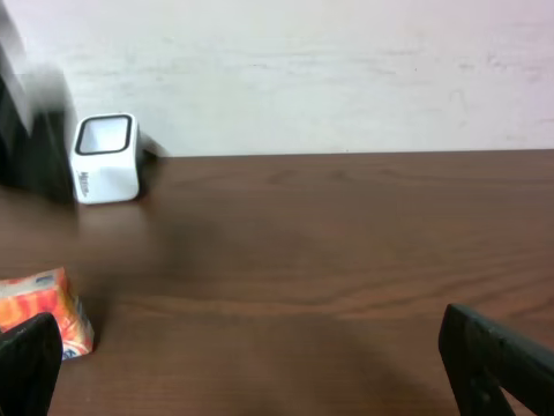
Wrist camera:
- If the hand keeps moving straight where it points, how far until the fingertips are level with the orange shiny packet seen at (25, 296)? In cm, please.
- 13.3cm along the approach axis.
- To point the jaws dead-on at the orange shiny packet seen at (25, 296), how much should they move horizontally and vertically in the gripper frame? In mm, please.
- It's 150mm left and 90mm down in the gripper's frame.
